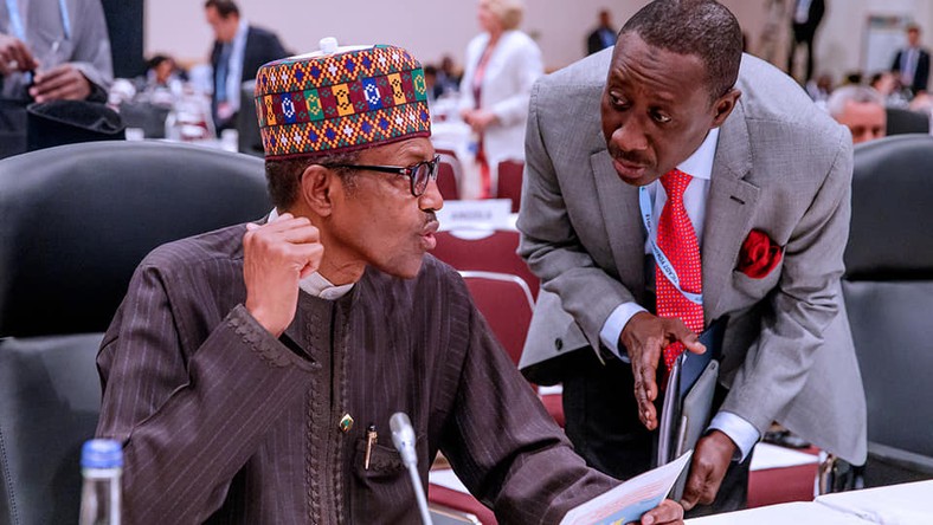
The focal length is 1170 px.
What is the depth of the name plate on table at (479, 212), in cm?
387.9
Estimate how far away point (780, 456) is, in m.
3.166
